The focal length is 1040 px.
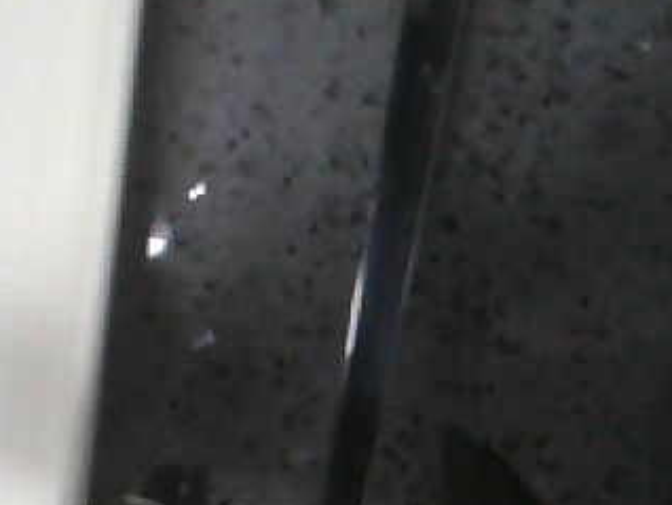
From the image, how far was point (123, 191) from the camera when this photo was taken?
142 mm

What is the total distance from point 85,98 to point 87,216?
0.02m

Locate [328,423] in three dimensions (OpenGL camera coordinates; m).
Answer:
(-0.001, -0.024, -0.148)

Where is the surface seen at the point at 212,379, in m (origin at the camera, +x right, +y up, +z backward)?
(-0.018, -0.018, -0.147)

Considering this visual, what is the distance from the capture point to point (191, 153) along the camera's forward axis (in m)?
0.14

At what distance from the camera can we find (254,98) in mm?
140

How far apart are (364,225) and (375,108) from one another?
1.6 cm

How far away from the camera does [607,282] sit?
5.71 inches

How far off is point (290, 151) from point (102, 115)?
2.6cm

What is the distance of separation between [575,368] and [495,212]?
0.03 meters

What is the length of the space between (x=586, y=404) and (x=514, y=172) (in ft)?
0.11

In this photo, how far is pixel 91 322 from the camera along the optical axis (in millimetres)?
143

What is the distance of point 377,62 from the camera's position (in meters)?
0.14

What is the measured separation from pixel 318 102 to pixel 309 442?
0.158ft

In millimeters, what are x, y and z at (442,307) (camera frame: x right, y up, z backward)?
(15, -8, -146)

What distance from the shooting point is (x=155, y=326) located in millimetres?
146

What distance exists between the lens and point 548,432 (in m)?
0.15

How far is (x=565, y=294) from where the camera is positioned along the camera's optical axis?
14.5 cm
